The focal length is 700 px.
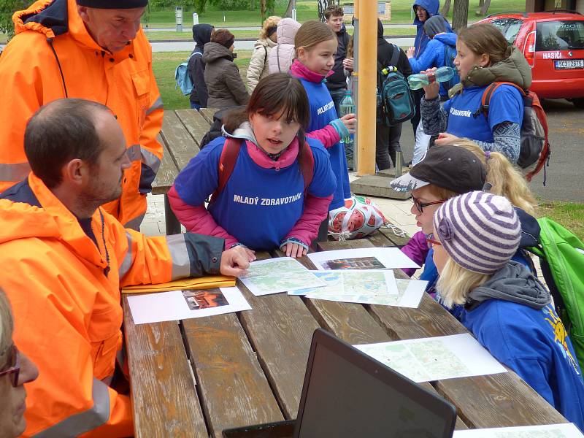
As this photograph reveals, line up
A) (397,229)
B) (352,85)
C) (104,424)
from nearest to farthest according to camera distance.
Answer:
(104,424) → (397,229) → (352,85)

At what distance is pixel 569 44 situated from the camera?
1201cm

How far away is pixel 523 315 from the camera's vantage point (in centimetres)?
231

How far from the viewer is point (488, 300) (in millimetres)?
2422

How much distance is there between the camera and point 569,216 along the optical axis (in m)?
6.58

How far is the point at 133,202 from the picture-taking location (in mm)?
3805

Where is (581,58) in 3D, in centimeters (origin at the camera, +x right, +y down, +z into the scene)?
(499, -278, 1203)

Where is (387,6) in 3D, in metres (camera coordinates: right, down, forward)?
(1.41, -3.14, 10.34)

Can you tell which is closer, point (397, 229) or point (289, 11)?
point (397, 229)

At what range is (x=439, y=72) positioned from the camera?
585cm

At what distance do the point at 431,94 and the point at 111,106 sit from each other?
8.77 ft

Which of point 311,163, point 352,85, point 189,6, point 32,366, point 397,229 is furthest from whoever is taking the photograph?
point 189,6

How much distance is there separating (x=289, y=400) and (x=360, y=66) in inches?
236

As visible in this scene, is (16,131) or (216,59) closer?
(16,131)

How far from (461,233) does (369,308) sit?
52 cm

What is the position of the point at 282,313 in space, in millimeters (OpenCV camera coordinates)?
(-38, 362, 2670)

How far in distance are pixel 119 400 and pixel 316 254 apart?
130cm

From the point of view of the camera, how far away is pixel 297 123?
326 cm

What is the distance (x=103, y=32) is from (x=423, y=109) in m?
3.00

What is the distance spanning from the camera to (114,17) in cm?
314

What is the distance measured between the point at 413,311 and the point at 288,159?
3.39ft

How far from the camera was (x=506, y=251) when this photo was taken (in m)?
2.39
